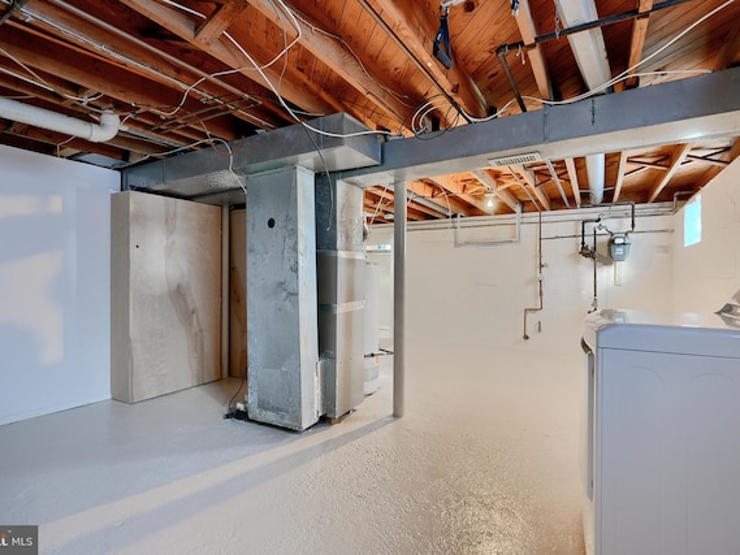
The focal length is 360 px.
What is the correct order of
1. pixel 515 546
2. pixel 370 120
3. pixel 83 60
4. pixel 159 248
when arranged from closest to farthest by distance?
pixel 515 546 < pixel 83 60 < pixel 370 120 < pixel 159 248

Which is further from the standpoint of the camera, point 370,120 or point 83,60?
point 370,120

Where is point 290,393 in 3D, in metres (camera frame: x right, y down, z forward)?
(-0.61, 0.89, 2.72)

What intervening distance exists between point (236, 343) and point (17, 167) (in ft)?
8.07

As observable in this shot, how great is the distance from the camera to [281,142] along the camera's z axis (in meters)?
2.54

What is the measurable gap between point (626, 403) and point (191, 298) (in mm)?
3650

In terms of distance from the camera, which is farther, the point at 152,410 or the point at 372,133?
the point at 152,410

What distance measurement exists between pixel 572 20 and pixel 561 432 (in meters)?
2.61

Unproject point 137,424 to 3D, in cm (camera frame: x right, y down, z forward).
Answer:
(-182, 115, 276)

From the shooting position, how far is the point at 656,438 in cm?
115

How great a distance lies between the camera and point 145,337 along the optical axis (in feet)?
10.7

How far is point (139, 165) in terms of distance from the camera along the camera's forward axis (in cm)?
337

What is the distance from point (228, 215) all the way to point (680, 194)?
18.5 ft

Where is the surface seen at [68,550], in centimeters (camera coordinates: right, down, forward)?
(-130, 117, 151)

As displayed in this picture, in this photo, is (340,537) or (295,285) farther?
(295,285)

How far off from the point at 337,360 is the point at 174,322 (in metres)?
1.77

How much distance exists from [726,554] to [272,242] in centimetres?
273

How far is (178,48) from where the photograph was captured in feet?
6.34

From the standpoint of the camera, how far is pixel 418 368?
4448 mm

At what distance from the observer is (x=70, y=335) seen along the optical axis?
3099 millimetres

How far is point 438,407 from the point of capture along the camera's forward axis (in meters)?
3.18

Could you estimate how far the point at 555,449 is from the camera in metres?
2.45

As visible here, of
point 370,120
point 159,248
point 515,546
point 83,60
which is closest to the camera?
point 515,546
